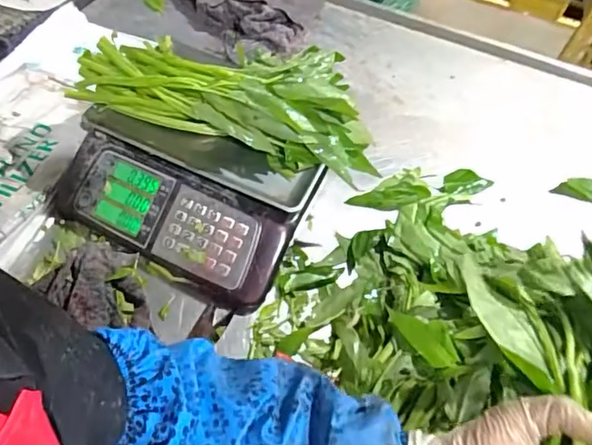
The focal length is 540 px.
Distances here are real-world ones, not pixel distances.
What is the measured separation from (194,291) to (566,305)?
0.445m

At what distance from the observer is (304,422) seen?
1.146ft

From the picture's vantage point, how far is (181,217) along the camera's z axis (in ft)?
2.392

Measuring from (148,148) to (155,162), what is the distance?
0.072 ft

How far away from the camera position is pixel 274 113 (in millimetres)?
725

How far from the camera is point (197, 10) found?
1.175m

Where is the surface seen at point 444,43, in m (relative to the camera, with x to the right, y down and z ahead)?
(0.357, -0.437, 1.328)

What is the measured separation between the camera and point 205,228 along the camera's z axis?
2.384 feet

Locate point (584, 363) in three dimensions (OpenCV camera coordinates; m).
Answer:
(0.173, 0.083, 0.369)

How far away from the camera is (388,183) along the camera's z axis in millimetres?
945

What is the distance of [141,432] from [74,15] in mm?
990

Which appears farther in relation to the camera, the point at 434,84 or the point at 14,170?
the point at 434,84

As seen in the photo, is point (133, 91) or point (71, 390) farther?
point (133, 91)

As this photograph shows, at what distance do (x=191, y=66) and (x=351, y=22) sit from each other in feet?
2.347

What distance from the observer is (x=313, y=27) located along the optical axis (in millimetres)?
1201

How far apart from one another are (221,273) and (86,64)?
1.219 ft

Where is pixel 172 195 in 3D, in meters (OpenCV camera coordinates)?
(-0.173, -0.038, 0.730)

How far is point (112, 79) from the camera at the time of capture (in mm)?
732

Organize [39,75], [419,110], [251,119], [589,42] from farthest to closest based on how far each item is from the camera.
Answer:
[589,42], [419,110], [39,75], [251,119]

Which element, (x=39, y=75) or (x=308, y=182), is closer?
(x=308, y=182)

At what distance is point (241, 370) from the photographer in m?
0.379

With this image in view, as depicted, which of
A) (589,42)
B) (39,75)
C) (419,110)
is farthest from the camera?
(589,42)

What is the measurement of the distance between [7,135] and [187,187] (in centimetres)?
35.1
